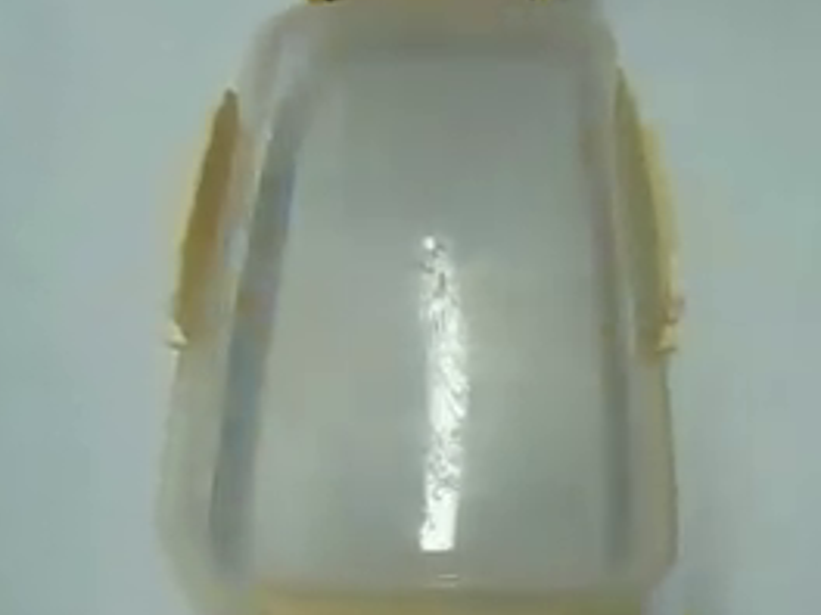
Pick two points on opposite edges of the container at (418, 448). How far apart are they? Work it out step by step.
True size ≈ 12.7 cm
Opposite edges: (174, 327), (672, 333)
Size in pixels = √((672 - 174)² + (333 - 327)²) = 498 px
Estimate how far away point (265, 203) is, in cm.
18.3
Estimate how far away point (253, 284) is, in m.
0.173
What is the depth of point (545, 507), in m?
0.145
